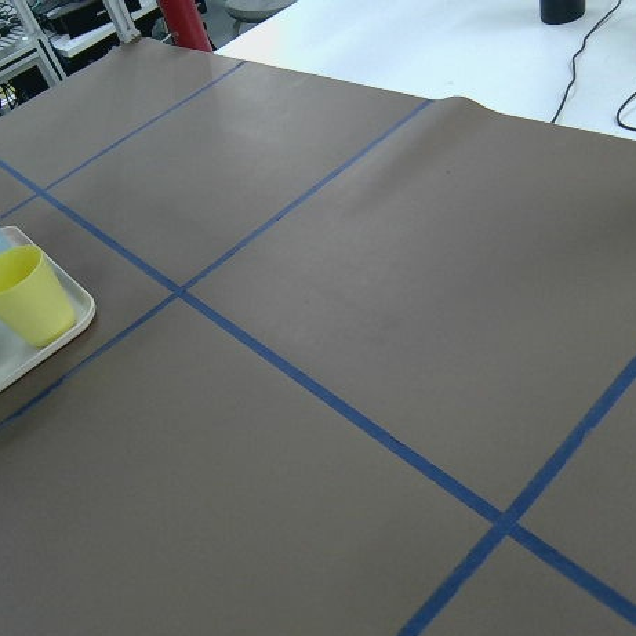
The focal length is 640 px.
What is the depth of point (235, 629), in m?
0.40
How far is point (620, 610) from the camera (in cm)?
34.3
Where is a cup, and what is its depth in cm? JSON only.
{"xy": [17, 286], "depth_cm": 59.5}
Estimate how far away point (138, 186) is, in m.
0.85
